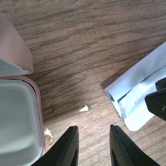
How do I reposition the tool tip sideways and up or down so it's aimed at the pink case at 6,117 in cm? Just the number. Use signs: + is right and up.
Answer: (-6.9, +0.4)
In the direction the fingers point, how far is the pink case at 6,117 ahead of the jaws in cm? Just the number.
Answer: 1.2
